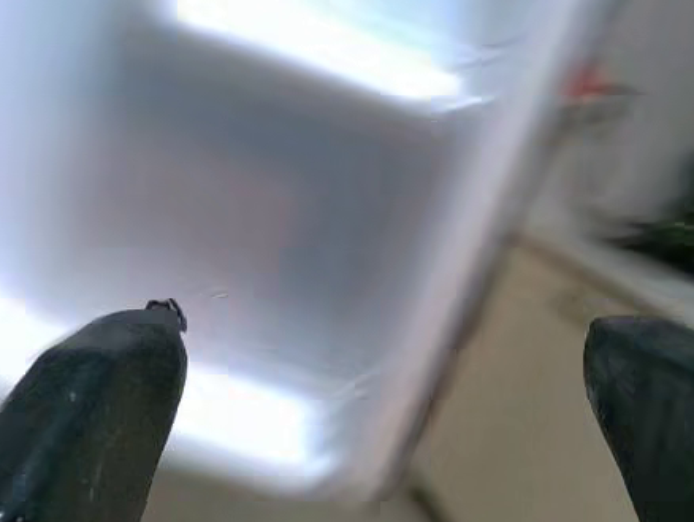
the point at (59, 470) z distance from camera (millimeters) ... 60
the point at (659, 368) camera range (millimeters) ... 81
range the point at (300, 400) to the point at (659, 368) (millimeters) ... 394
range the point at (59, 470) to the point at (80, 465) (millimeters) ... 4
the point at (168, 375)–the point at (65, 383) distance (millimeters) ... 23
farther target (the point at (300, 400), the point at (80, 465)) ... point at (300, 400)
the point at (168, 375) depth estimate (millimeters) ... 90
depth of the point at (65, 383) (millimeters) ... 68
